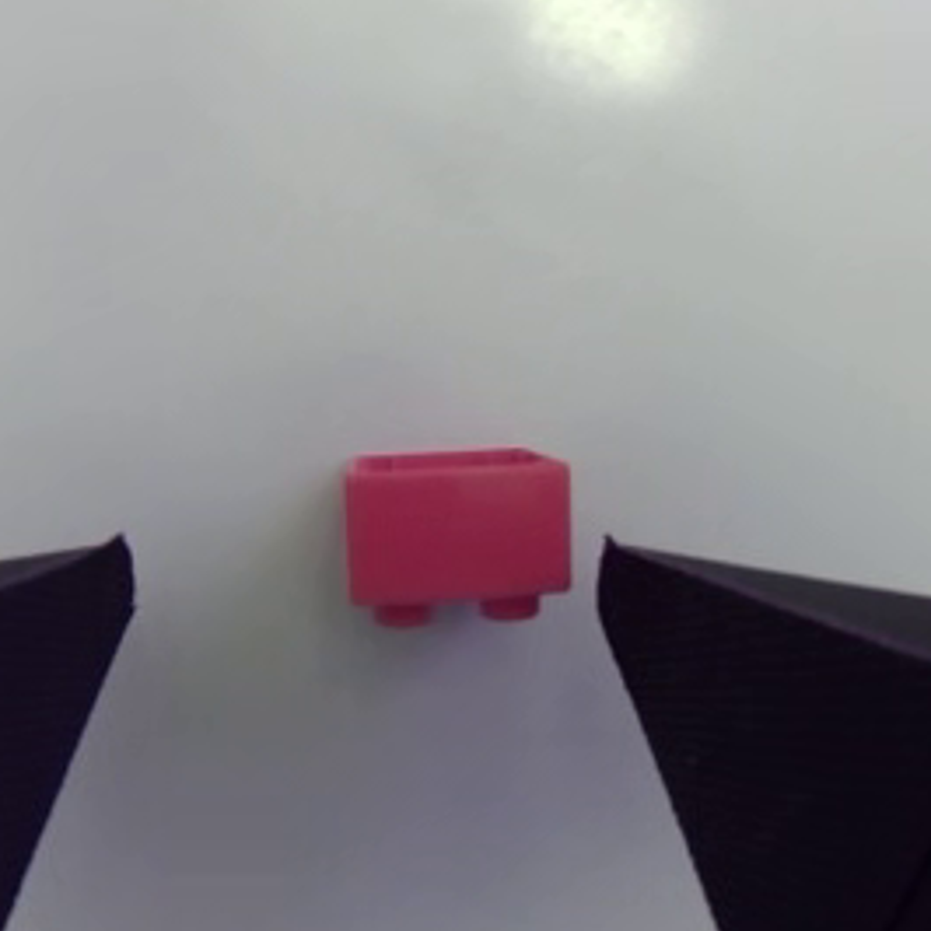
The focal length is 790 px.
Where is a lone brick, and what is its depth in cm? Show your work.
Pixel: (453, 530)
Opposite edges: (343, 543), (570, 533)
Apparent size = sqrt((570 - 343)^2 + (543 - 533)^2) = 227 px
Actual size: about 3.2 cm
Depth = focal length * actual size / apparent size = 790 * 3.2 / 227 = 11.1 cm
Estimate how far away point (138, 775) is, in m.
0.136
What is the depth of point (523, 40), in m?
0.142
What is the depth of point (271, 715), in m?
0.137
